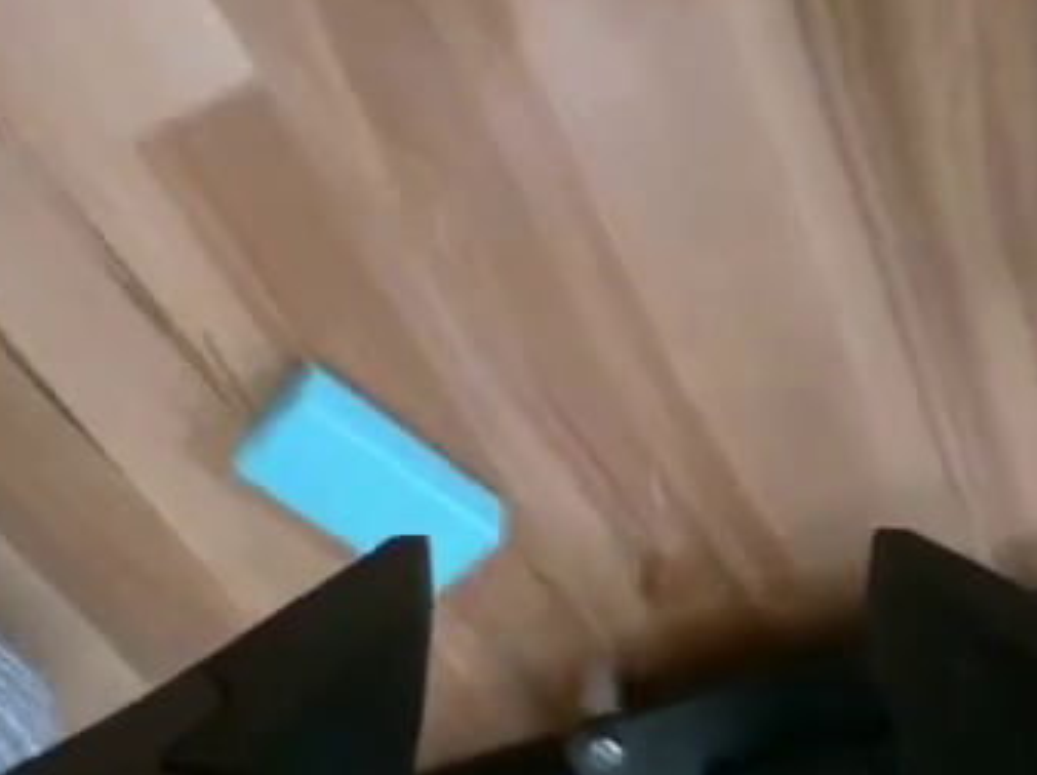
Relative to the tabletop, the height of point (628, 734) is 2.2 centimetres.
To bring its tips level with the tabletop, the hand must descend 12.0 centimetres.
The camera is 20.1 centimetres above the tabletop.
